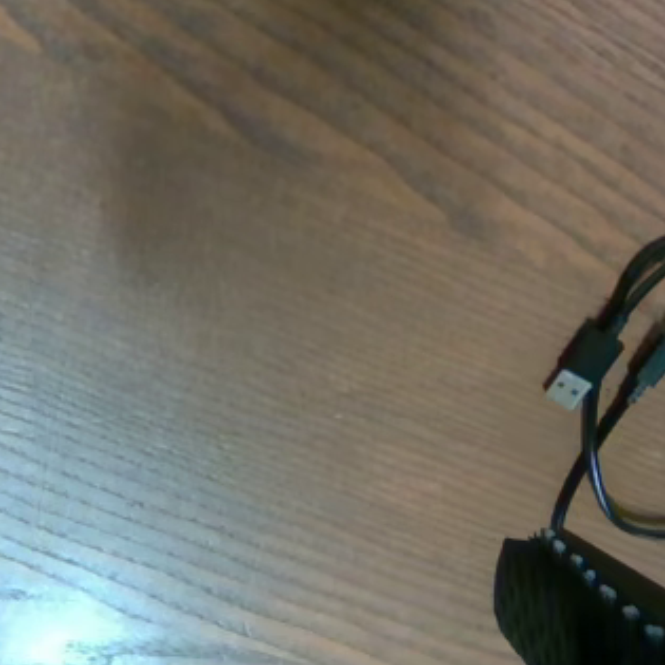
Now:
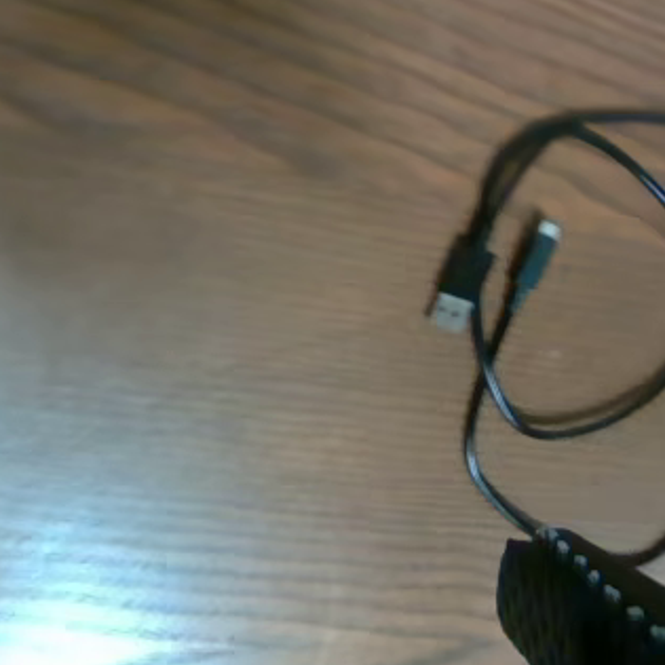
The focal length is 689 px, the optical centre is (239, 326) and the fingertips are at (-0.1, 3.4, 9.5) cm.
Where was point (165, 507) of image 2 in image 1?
[266, 508]
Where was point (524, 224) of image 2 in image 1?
[654, 323]
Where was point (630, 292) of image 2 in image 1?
out of view
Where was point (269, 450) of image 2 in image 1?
[372, 479]
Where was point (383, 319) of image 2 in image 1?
[502, 381]
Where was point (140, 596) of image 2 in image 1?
[223, 585]
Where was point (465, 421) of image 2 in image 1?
[559, 497]
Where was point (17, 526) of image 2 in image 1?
[136, 489]
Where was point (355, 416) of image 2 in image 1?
[458, 467]
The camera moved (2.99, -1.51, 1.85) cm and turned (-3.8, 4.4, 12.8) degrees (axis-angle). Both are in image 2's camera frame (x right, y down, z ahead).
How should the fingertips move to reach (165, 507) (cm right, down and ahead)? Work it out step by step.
In image 1: (266, 508)
Lens distortion: small
With the camera's turn undone = (266, 508) rotated by (3.8, -4.4, -12.8) degrees = (247, 455)
Shift in x = 247 - 165 = 82 px
Pixels from centre = 247 - 239 = 8 px
Depth = (focal length * move right - pixels from centre * move ahead) / shift = (689 * 2.99 - 8 * 1.85) / 82 = (2060.11 - 14.8) / 82 = 2045.31 / 82 = 24.9 cm
Right of the camera = (x - centre x) * depth / focal length = (165 - 239) * 24.9 / 689 = -2.7 cm
Down from the camera = (y - centre y) * depth / focal length = (507 - 326) * 24.9 / 689 = 6.5 cm
From the fingertips = (right, down, depth) - fingertips = (-2.7, 6.5, 24.9) - (-0.1, 3.4, 9.5) = (-2.6, 3.1, 15.4) cm
Between the fingers? no
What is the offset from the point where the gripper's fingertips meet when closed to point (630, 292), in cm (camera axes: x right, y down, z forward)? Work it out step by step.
In image 1: out of view, so can't triangulate
Depth ≈ 29.5 cm
Right of the camera ≈ 16.9 cm
Down from the camera ≈ -1.5 cm
From the fingertips = (right, down, depth) - fingertips = (16.9, -1.5, 29.5) - (-0.1, 3.4, 9.5) = (17.0, -4.9, 20.0) cm
Between the fingers? no
